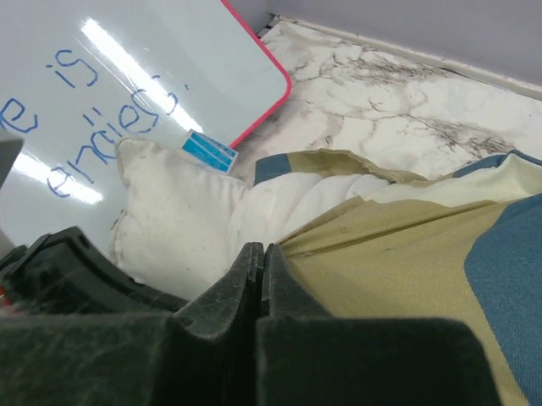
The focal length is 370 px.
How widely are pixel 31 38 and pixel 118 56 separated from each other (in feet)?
0.294

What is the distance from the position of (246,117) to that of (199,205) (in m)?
0.242

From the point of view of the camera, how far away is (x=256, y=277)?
0.347ft

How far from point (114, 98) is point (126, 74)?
32mm

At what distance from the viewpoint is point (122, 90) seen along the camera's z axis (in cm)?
42.8

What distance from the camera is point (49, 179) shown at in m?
0.420

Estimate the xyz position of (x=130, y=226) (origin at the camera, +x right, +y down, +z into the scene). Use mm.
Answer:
(-91, 15, 241)

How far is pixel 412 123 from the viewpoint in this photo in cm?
41.5

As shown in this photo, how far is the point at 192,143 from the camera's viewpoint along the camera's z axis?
1.433 feet

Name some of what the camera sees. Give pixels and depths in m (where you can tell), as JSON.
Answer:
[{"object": "pillowcase", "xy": [425, 254]}, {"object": "pillow", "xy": [170, 220], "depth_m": 0.238}]

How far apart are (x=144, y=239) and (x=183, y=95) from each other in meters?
0.258

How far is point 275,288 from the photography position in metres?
0.095

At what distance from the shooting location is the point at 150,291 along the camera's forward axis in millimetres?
186

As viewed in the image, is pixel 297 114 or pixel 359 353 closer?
pixel 359 353

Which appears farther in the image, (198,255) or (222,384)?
(198,255)

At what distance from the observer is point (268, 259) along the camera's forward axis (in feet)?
0.403

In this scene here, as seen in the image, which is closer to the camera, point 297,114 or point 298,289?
point 298,289

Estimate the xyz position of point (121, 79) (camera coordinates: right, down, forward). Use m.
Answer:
(-0.173, -0.143, 0.427)
